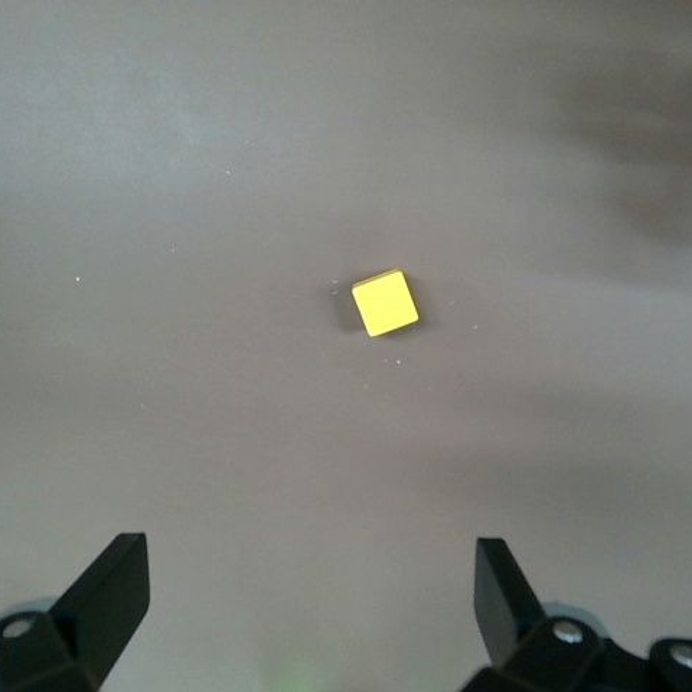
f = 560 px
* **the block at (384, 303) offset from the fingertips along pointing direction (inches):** 15
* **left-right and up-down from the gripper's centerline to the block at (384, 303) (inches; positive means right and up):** (+2, +2)
